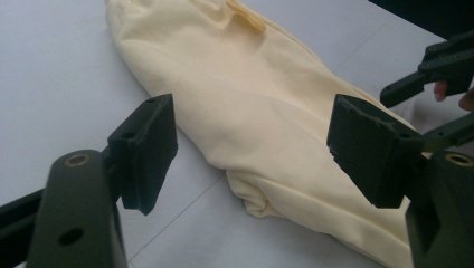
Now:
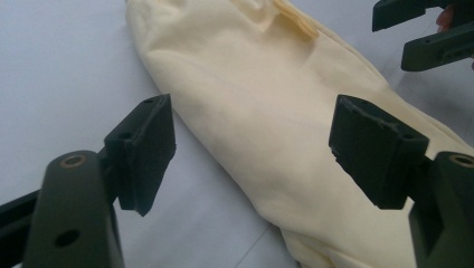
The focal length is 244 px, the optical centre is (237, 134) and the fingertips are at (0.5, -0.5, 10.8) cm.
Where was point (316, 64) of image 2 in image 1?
[266, 52]
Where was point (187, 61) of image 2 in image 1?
[154, 49]
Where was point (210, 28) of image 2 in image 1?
[174, 23]
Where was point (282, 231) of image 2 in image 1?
[227, 174]
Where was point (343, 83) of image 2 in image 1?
[287, 65]
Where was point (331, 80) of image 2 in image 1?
[278, 64]
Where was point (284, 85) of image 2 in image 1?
[238, 68]
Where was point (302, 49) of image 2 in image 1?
[254, 41]
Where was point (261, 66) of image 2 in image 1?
[218, 54]
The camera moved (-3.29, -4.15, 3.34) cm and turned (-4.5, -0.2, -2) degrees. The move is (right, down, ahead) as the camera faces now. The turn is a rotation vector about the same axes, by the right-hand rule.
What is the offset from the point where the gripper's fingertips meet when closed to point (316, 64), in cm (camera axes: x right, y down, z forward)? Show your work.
Same point in image 1: (266, 52)
Lens distortion: small
Corrected for the turn = (266, 52) rotated by (4.5, 0.2, 2) degrees = (271, 31)
Shift in x = 271 - 316 = -45 px
Pixels from centre = 271 - 237 = 34 px
Depth = (focal length × move right - pixels from centre × move ahead) / shift = (244 × (-3.29) - 34 × 3.34) / (-45) = (-802.76 - 113.56) / (-45) = -916.32 / (-45) = 20.4 cm
Right of the camera = (x - centre x) × depth / focal length = (316 - 237) × 20.4 / 244 = 6.6 cm
Down from the camera = (y - centre y) × depth / focal length = (64 - 134) × 20.4 / 244 = -5.9 cm
From the fingertips = (right, down, depth) - fingertips = (6.6, -5.9, 20.4) - (0.5, -0.5, 10.8) = (6.1, -5.4, 9.6) cm
Would the fingertips close on that exact spot? no
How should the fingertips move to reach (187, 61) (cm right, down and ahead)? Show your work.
Same point in image 1: (154, 49)
Lens distortion: small
Corrected for the turn = (154, 49) rotated by (4.5, 0.2, 2) degrees = (156, 24)
Shift in y = 24 - 61 = -37 px
Pixels from centre = 24 - 134 = -110 px
Depth = (focal length × move down - pixels from centre × move ahead) / shift = (244 × (-4.15) - (-110) × 3.34) / (-37) = (-1012.6 - (-367.4)) / (-37) = -645.2 / (-37) = 17.4 cm
Right of the camera = (x - centre x) × depth / focal length = (187 - 237) × 17.4 / 244 = -3.6 cm
Down from the camera = (y - centre y) × depth / focal length = (61 - 134) × 17.4 / 244 = -5.2 cm
From the fingertips = (right, down, depth) - fingertips = (-3.6, -5.2, 17.4) - (0.5, -0.5, 10.8) = (-4.1, -4.7, 6.6) cm
Would the fingertips close on that exact spot? no
